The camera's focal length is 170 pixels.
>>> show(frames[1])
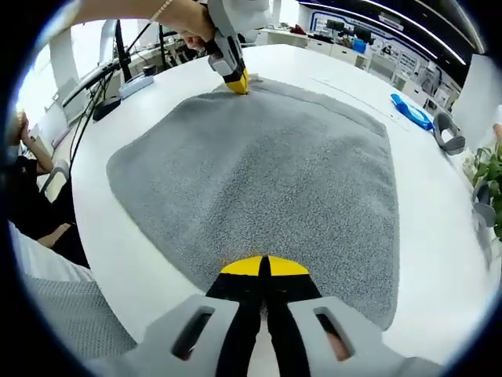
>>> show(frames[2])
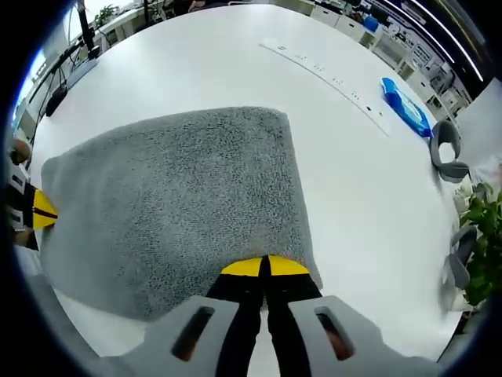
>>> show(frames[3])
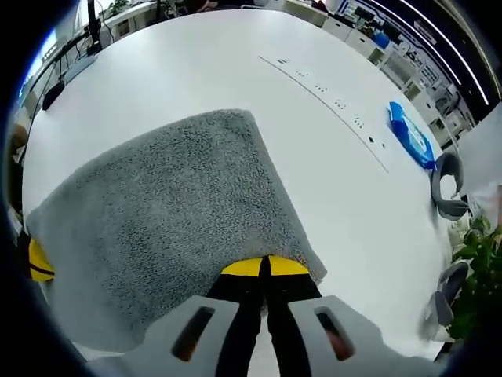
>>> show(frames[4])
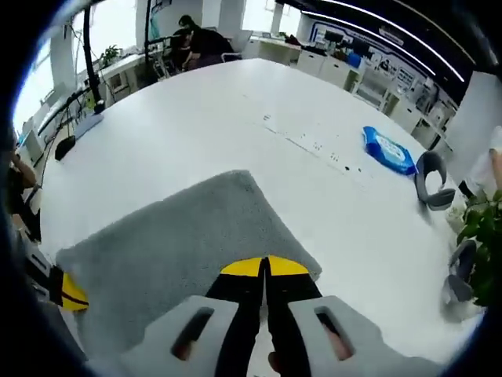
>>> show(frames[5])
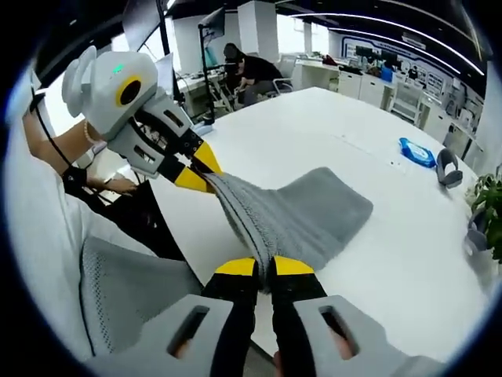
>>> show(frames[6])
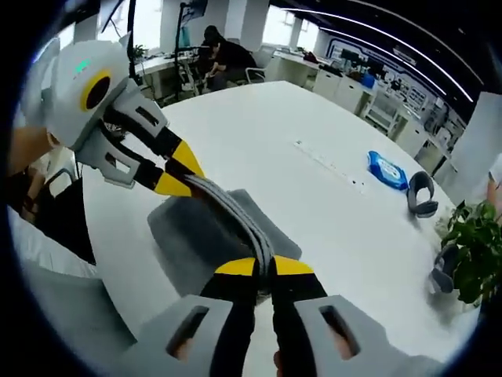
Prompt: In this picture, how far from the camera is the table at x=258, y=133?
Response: Roughly 47.4 centimeters from the viewpoint.

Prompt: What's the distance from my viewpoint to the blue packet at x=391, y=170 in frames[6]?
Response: I'd say 44.3 centimeters.

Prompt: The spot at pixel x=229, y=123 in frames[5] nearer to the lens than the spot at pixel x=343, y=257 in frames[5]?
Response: nope

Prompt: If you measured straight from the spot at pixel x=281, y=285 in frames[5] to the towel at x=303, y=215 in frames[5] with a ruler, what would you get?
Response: approx 26.0 centimeters

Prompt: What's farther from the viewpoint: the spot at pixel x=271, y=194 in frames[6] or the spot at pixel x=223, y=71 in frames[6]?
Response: The spot at pixel x=223, y=71 in frames[6] is deeper.

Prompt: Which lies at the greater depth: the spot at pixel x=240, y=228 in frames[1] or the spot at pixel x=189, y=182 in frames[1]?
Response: That's the spot at pixel x=189, y=182 in frames[1].

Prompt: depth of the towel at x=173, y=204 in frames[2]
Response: It's about 11.1 centimeters away.

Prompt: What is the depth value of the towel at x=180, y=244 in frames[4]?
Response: Its depth is about 15.9 centimeters.

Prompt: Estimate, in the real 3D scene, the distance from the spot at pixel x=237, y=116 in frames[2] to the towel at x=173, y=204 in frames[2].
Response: Roughly 9.7 centimeters in a straight line.

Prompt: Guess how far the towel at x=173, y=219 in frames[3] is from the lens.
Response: Somewhere near 10.8 centimeters.

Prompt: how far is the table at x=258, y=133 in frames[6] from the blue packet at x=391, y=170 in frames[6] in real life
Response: 46.7 centimeters or so.

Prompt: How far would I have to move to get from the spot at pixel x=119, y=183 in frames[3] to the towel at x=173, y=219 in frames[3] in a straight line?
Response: It comes to 6.3 centimeters.

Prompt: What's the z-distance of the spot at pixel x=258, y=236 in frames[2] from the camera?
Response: Roughly 11.4 centimeters from the viewpoint.

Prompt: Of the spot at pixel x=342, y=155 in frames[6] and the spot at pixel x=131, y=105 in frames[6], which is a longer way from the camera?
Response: That would be the spot at pixel x=342, y=155 in frames[6].

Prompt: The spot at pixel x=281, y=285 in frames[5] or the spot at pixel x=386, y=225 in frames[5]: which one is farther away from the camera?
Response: Farther: the spot at pixel x=386, y=225 in frames[5]

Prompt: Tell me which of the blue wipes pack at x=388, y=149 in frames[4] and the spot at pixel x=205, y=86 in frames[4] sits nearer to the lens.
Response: The blue wipes pack at x=388, y=149 in frames[4].

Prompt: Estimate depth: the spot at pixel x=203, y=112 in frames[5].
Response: Roughly 265.0 centimeters.

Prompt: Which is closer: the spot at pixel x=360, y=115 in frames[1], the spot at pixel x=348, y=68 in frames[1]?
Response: That's the spot at pixel x=360, y=115 in frames[1].

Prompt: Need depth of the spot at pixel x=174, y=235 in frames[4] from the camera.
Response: Roughly 16.3 centimeters.

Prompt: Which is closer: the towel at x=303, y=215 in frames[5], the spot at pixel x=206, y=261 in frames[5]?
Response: It's the spot at pixel x=206, y=261 in frames[5].

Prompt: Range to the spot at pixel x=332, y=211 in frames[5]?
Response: 31.5 centimeters or so.

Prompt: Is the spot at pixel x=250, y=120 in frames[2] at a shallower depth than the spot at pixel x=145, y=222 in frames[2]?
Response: nope

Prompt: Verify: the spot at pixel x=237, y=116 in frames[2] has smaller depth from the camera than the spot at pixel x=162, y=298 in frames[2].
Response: nope

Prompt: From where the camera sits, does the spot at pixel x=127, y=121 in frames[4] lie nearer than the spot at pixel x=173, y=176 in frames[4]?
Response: nope

